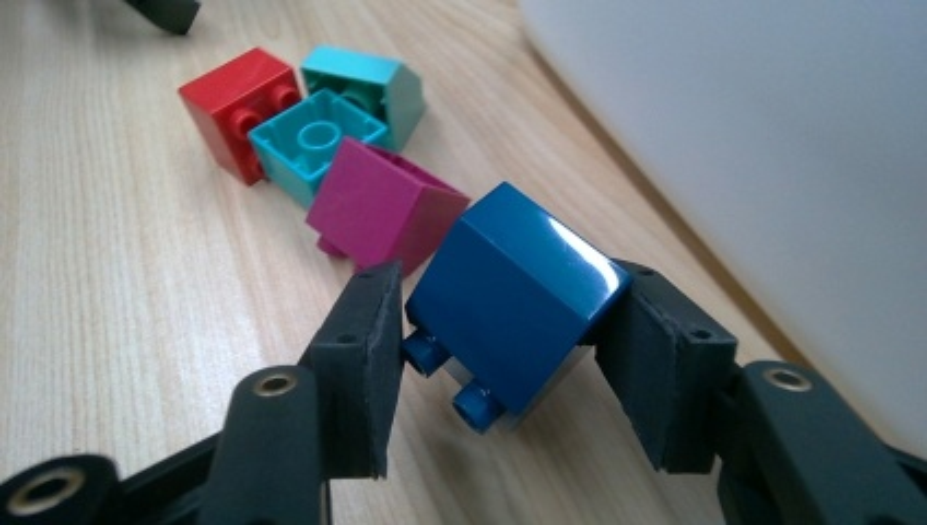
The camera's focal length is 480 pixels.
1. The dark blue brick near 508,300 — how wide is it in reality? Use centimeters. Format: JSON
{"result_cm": 3.1}
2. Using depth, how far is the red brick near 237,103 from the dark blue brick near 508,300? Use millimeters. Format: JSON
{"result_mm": 114}
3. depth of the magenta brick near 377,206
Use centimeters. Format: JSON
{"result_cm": 12.7}
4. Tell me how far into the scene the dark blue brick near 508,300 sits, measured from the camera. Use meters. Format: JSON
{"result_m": 0.084}
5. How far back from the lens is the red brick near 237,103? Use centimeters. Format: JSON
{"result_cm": 14.6}
